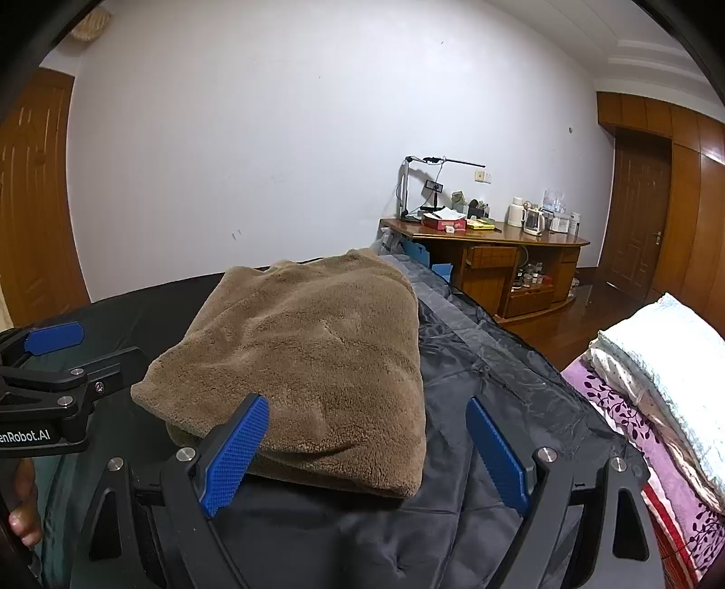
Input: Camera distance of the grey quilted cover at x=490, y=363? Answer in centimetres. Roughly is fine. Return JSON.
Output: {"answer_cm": 35}
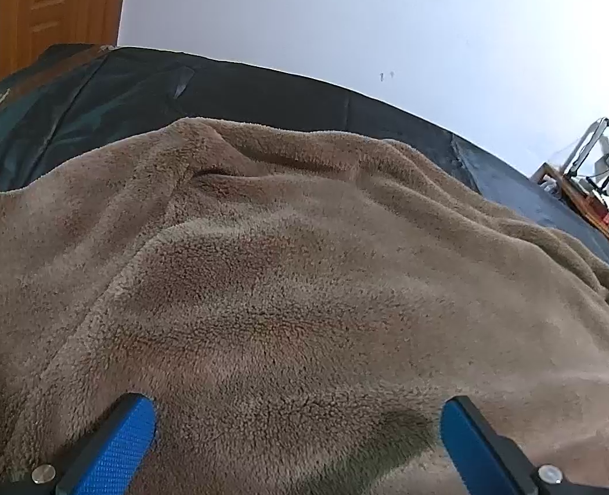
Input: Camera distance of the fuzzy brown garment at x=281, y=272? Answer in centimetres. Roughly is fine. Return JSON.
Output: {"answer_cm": 16}
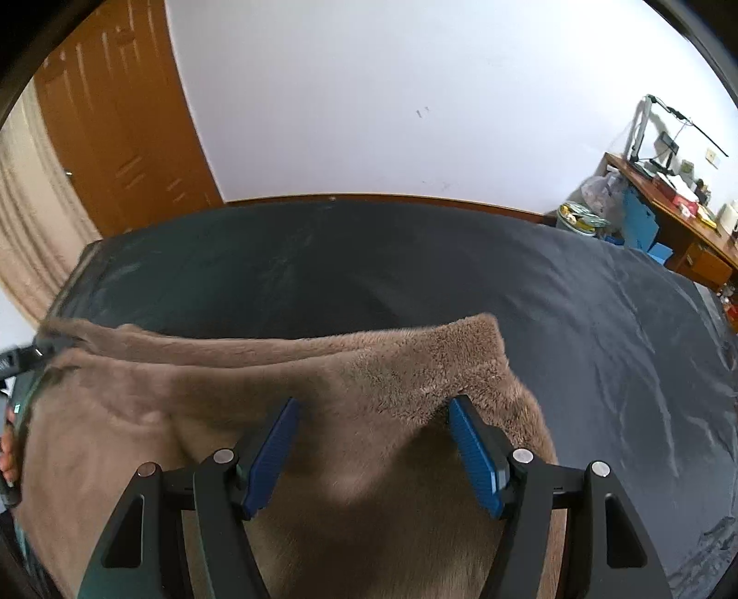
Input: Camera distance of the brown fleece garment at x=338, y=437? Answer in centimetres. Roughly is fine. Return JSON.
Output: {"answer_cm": 12}
